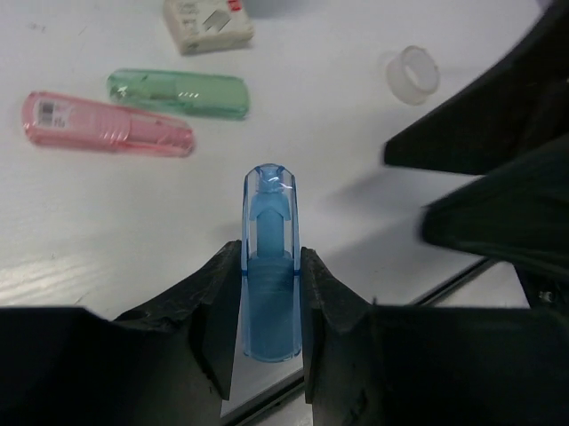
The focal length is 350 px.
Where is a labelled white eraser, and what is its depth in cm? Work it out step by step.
Pixel: (202, 26)
Edge pixels: (168, 27), (252, 27)
Size in the image = 252 - 168 = 84 px
True size ≈ 5.7 cm
Distance from the camera = focal length × true size / size in the image = 350 × 5.7 / 84 = 23.8 cm
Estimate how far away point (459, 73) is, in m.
0.38
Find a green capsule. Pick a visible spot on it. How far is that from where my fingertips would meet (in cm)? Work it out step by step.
Where the fingertips would meet: at (270, 255), depth ≈ 14.9 cm
Green capsule: at (190, 93), depth ≈ 21.4 cm
Ahead = object depth - fingertip depth = 21.4 - 14.9 = 6.5 cm
Right of the fingertips ≈ -5.2 cm
Down from the fingertips ≈ -9.2 cm
Total distance = √(ahead² + right² + down²) = √(6.5² + (-5.2)² + (-9.2)²) = 12.4 cm
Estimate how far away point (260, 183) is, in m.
0.14
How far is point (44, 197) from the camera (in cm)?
17.5
